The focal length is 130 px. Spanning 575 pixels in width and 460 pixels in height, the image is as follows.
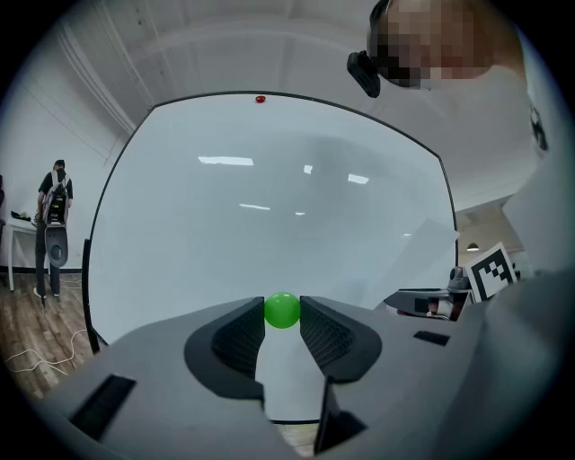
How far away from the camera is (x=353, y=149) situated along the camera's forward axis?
0.912ft

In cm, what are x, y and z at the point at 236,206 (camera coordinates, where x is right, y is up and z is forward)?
(-9.2, 4.4, 23.8)

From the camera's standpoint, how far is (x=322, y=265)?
0.749ft

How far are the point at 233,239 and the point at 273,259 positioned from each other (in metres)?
0.079

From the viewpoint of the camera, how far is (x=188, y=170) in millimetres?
246

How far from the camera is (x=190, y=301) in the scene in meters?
0.203

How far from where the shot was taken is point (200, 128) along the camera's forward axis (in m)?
0.268

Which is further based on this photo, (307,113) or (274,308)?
(307,113)

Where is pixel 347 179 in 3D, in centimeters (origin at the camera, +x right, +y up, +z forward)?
(12.7, 10.7, 26.2)

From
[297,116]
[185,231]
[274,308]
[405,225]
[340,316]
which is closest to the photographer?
[340,316]

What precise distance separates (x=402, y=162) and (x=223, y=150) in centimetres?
46.7

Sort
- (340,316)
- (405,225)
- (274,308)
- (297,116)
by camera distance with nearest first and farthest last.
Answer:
1. (340,316)
2. (274,308)
3. (405,225)
4. (297,116)

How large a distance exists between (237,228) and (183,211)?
123mm

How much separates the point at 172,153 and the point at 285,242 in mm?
358

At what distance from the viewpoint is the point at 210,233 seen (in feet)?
0.745

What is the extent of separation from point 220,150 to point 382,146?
410 millimetres

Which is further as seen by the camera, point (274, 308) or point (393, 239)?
point (393, 239)

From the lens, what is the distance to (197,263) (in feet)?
0.710

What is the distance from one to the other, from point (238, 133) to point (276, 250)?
28.1 centimetres

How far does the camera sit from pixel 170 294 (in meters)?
0.202

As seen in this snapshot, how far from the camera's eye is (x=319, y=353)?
0.075 meters

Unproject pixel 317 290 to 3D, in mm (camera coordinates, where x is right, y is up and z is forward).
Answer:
(53, -106, 220)

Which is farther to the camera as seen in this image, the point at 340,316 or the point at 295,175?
the point at 295,175
